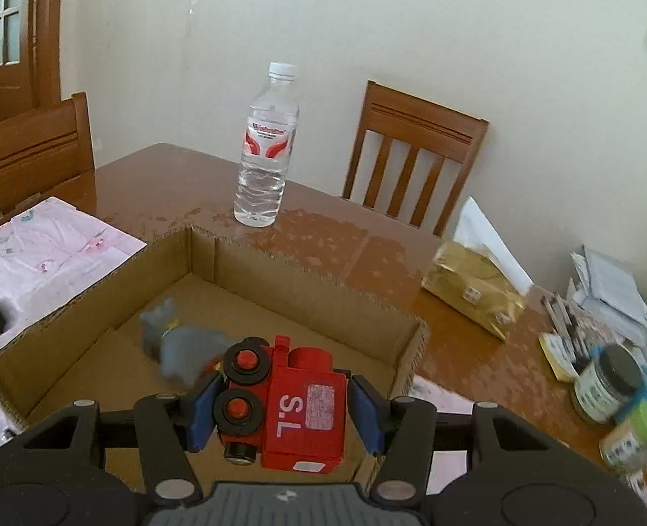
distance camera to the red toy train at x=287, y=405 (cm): 11.6
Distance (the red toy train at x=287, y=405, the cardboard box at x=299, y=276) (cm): 22.1
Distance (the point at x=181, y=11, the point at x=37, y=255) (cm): 125.5
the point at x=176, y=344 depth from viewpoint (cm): 25.5
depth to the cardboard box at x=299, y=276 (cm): 33.4
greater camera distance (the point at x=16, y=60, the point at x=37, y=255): point at x=16, y=60
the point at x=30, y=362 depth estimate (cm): 20.6
